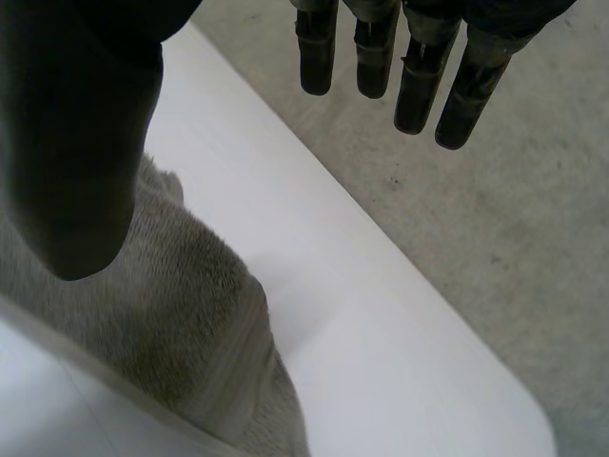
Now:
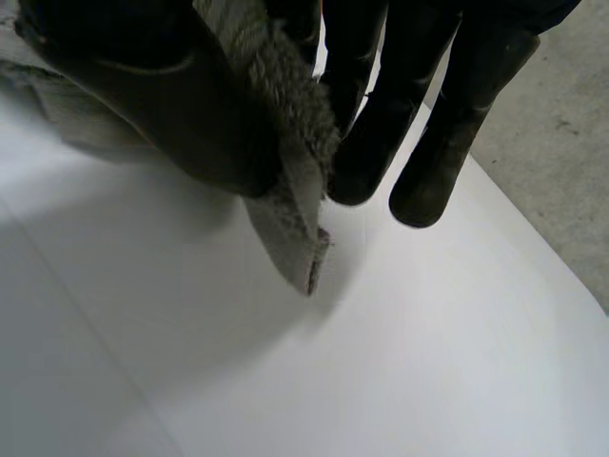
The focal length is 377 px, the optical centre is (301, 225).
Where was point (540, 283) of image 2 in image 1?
[478, 406]
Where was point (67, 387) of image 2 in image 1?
out of view
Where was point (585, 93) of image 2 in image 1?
[509, 238]
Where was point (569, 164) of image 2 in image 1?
[504, 291]
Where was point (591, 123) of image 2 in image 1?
[516, 261]
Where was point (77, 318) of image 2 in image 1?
out of view
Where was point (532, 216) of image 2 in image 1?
[480, 331]
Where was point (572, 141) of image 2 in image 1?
[504, 273]
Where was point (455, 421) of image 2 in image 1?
out of view
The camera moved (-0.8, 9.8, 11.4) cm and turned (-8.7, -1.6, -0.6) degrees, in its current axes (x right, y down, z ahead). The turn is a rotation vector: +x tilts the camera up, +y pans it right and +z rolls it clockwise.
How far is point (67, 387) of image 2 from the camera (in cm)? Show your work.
Same point in image 1: out of view, so can't triangulate
Depth ≈ 8.5 cm
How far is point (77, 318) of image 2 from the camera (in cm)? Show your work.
Same point in image 1: out of view, so can't triangulate
Depth ≈ 9.4 cm
